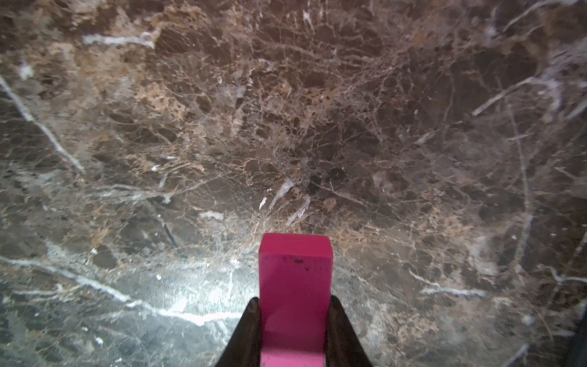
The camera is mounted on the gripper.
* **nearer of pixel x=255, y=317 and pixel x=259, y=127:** pixel x=255, y=317
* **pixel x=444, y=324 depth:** 155 mm
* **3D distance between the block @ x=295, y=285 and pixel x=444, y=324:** 149 mm
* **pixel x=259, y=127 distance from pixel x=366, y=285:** 128 mm
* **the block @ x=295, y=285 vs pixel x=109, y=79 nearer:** the block @ x=295, y=285
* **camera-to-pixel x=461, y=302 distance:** 153 mm
